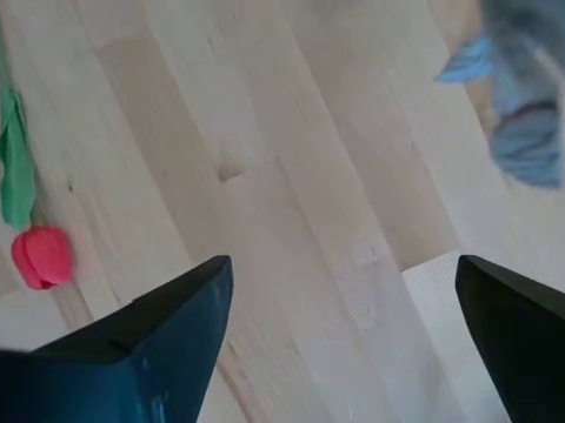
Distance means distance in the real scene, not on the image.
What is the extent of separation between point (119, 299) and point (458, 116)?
0.294 m

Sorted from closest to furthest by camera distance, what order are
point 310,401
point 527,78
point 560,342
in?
1. point 560,342
2. point 527,78
3. point 310,401

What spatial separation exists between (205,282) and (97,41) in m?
0.290

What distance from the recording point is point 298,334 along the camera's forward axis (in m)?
0.294

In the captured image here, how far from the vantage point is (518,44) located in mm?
254

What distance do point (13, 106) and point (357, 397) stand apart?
35.0 centimetres

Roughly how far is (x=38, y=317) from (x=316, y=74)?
29.6cm

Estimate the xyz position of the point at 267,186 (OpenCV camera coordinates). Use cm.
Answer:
(-1.1, -1.9, 29.0)

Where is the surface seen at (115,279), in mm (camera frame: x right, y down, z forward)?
(-132, 54, 314)

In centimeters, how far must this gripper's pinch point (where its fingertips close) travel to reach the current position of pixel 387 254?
18.2

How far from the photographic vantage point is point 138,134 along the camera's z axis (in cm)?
30.2

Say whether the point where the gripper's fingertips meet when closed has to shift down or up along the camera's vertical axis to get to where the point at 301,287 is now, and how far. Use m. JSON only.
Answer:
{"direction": "down", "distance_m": 0.040}

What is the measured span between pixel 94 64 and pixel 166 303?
0.953 feet

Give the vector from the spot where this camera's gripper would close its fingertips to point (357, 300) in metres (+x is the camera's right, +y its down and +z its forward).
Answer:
(0.038, 0.049, 0.177)

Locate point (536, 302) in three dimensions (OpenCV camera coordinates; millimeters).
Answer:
(50, 18, 72)

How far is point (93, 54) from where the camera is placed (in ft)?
0.992

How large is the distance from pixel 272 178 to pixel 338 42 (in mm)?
109

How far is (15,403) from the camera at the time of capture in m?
0.039

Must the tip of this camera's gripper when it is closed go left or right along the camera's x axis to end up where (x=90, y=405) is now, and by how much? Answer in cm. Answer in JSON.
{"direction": "left", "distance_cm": 4.2}

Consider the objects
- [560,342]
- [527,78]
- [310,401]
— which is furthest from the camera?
[310,401]

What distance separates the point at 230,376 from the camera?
30.5 cm

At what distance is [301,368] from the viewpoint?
296 mm

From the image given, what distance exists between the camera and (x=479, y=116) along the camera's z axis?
26.2cm

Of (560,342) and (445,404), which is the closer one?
(560,342)

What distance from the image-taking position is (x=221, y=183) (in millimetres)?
295

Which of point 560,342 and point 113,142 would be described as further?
point 113,142
